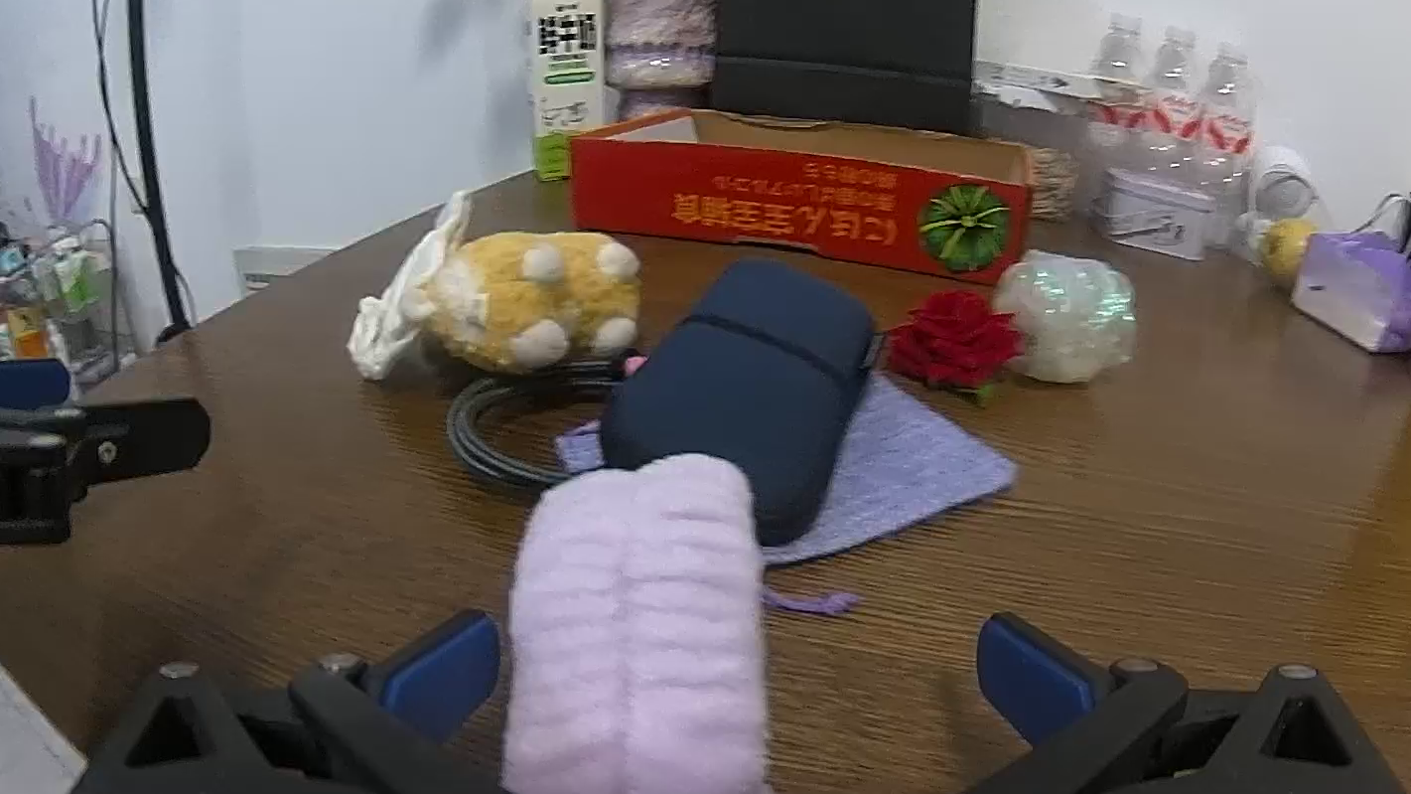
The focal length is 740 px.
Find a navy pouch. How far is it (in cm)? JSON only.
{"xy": [758, 379], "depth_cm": 24.0}
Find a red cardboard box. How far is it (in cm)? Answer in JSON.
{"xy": [874, 195], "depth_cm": 44.9}
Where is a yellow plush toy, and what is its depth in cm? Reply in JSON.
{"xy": [515, 303], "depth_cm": 25.5}
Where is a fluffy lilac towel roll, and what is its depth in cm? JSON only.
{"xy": [636, 711], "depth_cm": 13.0}
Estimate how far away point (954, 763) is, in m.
0.159
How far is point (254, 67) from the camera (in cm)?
92.0
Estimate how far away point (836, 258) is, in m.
0.483
